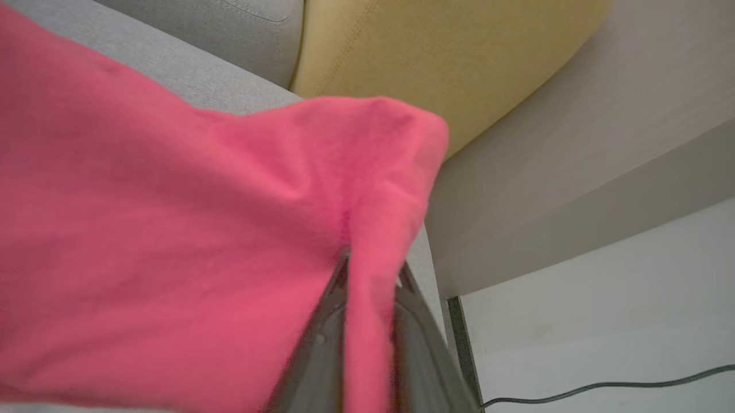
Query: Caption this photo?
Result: Gripper holding cloth near a sofa
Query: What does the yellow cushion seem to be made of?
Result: It seems to be covered in woven fabric.
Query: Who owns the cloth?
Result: The photo doesn't show who owns it, so I can't tell.
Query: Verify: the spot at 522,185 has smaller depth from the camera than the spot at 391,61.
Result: no
